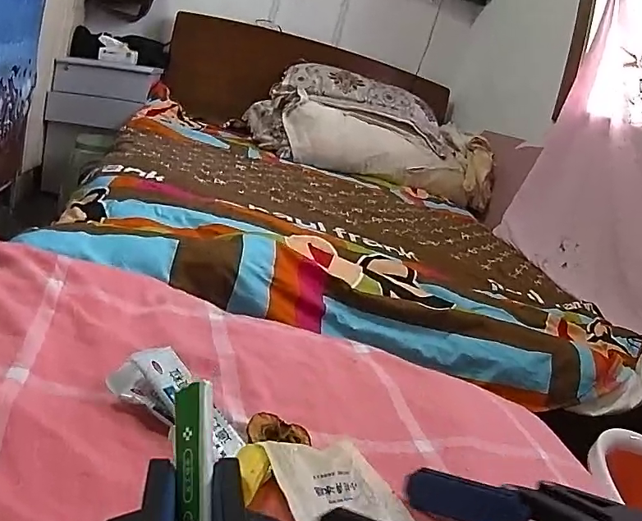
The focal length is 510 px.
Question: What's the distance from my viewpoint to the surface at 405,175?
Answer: 2.05 m

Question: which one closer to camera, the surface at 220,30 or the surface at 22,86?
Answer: the surface at 22,86

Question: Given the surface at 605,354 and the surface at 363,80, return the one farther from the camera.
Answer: the surface at 363,80

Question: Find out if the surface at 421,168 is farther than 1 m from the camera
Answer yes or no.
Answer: yes

